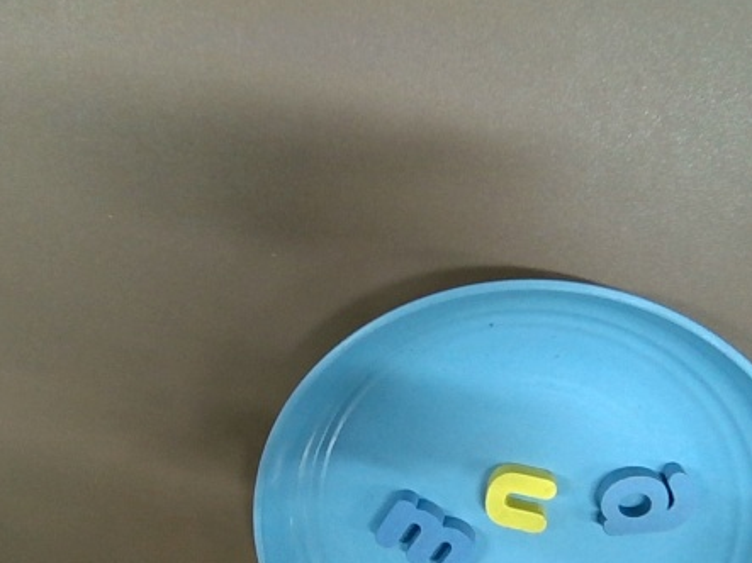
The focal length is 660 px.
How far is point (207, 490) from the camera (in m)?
0.27
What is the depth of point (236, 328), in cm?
24.5
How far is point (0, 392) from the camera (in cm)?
26.9
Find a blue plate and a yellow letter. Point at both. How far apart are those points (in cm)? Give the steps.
Blue plate: at (360, 443), depth ≈ 24.7 cm
Yellow letter: at (518, 496), depth ≈ 24.5 cm
Offset in the image plane ≈ 6.2 cm
Depth offset = 24.7 - 24.5 = 0.2 cm
Distance = sqrt(offset in the image plane^2 + depth offset^2) = sqrt(6.2^2 + 0.2^2) = 6.2 cm
